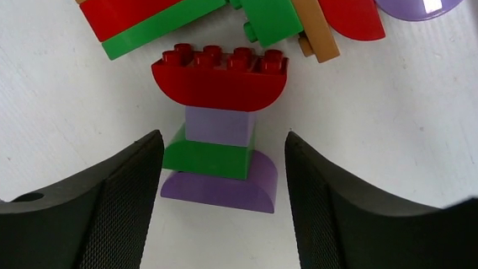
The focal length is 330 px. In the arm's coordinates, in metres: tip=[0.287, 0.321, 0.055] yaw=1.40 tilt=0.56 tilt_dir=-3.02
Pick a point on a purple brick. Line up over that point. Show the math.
Purple brick: at (222, 126)
Spot straight below the gripper: (228, 127)
Gap right in the image ≈ -0.002 m
Gap up in the image ≈ 0.001 m
Image right, in the arm's axes = (cos(yaw), sin(yaw)) = (cos(1.40), sin(1.40)) = (0.170, 0.985)
Image up, in the arm's axes = (-sin(yaw), cos(yaw)) = (-0.985, 0.170)
Move = gap right · image right + gap up · image up = -0.002 · (0.170, 0.985) + 0.001 · (-0.985, 0.170) = (-0.001, -0.002) m
New position = tip + move = (0.287, 0.321) + (-0.001, -0.002) = (0.286, 0.319) m
Distance to move = √((-0.001)² + (-0.002)²) = 0.002 m
Lined up before the move (within 0.02 m)? 0.002 < 0.02, so yes
